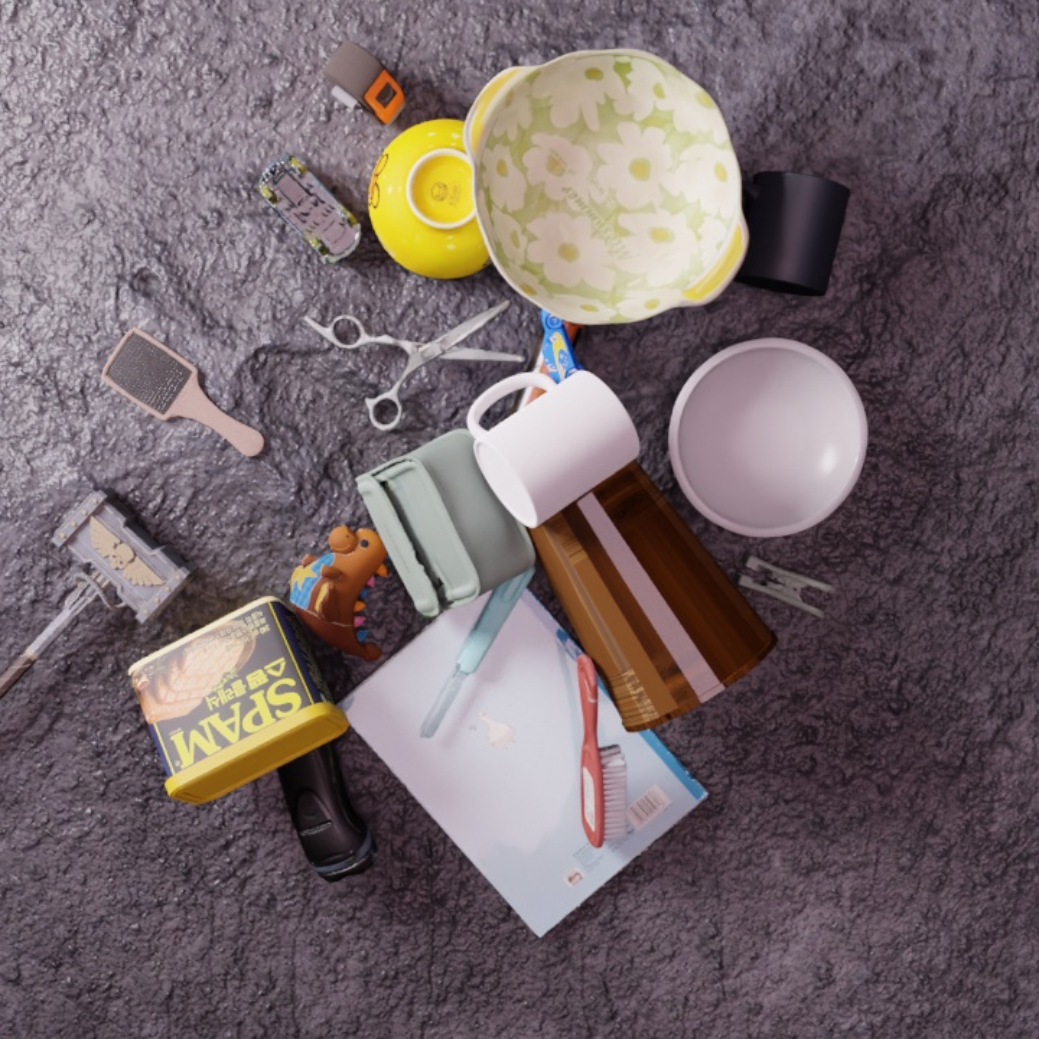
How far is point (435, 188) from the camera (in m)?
0.948
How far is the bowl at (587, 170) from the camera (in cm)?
94.8
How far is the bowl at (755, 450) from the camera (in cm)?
101.3
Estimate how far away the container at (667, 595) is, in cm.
98.8
